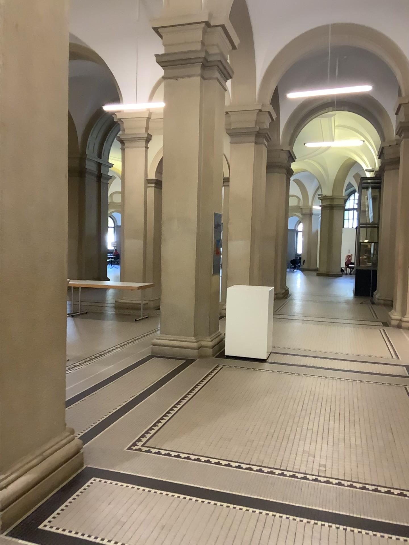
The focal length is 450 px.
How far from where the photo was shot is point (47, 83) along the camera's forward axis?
2.77 meters

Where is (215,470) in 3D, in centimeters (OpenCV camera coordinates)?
(8, 143, 316)

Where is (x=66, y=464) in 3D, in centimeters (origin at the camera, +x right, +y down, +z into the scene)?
(-91, 131, 299)

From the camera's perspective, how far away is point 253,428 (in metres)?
3.89

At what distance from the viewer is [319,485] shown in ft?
9.81

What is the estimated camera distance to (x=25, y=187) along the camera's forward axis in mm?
2627

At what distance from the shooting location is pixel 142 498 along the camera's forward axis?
2.80 m

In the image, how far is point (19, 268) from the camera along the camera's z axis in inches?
103

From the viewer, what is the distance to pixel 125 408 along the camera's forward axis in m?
4.20

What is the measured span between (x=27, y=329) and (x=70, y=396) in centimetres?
195

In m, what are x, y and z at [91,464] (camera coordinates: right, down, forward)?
(-0.79, 1.40, 3.20)

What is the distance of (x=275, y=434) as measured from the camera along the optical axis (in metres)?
3.78

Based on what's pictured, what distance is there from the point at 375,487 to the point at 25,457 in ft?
7.30

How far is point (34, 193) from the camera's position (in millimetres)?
2703

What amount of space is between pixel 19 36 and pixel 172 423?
3.09 meters
